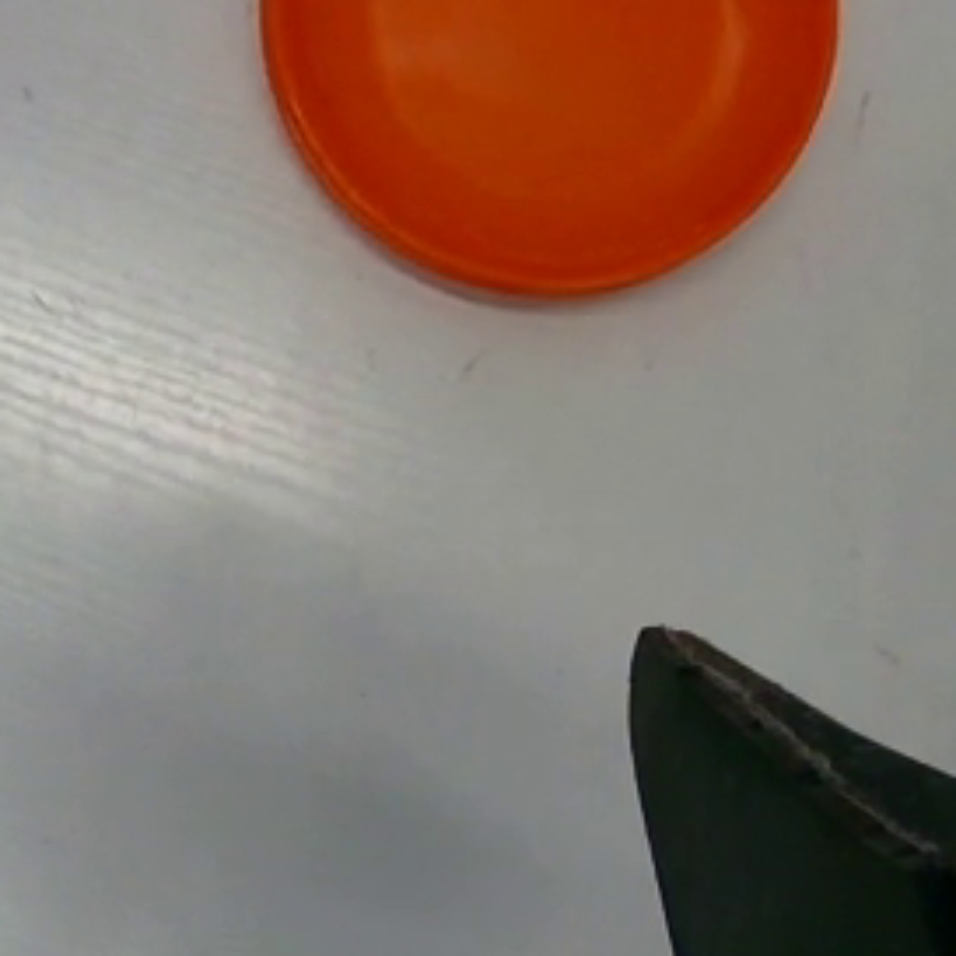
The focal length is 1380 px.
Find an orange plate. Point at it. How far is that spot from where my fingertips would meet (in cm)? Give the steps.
Where the fingertips would meet: pixel (248, 650), depth ≈ 14.9 cm
Orange plate: pixel (551, 1), depth ≈ 37.4 cm
Forward = object depth - fingertip depth = 37.4 - 14.9 = 22.5 cm
Right of the fingertips ≈ 7.3 cm
Down from the fingertips ≈ -15.1 cm
Straight-line distance = √(forward² + right² + down²) = √(22.5² + 7.3² + (-15.1)²) = 28.1 cm
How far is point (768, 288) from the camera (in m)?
0.38
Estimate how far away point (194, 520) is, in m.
0.37
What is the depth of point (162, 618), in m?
0.37
